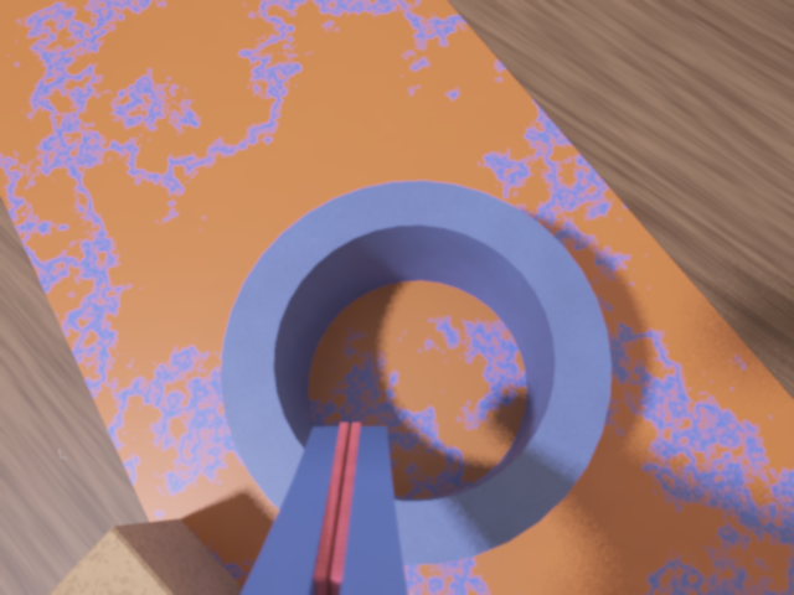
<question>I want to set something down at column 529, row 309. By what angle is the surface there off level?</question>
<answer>around 90 degrees</answer>
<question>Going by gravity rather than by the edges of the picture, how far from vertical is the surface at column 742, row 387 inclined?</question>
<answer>around 90 degrees</answer>
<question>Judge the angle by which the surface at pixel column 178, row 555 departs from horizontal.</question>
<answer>around 90 degrees</answer>
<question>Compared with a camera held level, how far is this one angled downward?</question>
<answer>around 72 degrees</answer>
